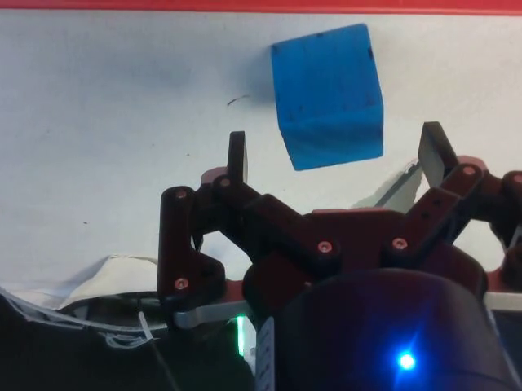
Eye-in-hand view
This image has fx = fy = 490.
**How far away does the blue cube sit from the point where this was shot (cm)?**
23.6 cm.

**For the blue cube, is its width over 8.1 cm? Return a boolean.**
False

